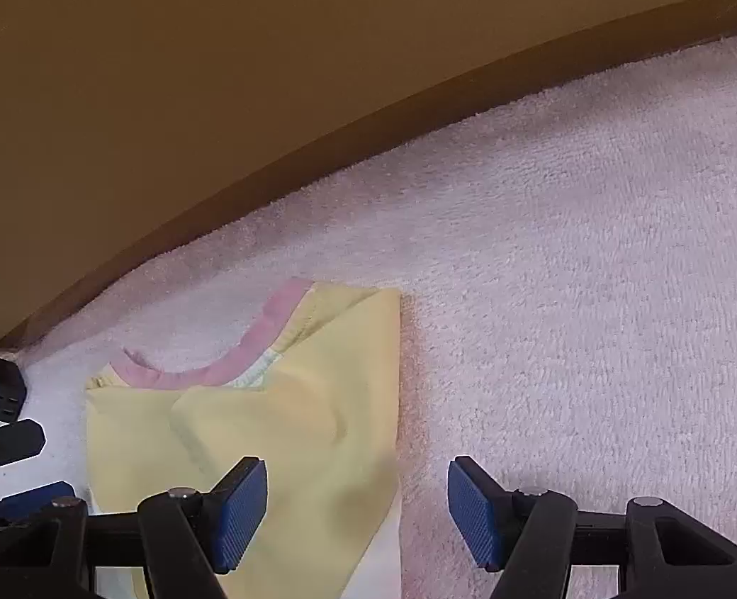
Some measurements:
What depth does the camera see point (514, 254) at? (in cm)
20.7 cm.

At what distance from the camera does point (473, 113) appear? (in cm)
23.6 cm.

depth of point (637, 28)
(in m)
0.179 m.

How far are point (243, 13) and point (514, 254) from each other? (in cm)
14.0 cm.

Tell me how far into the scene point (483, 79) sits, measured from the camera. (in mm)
214 mm.

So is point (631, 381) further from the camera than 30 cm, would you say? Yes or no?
No.

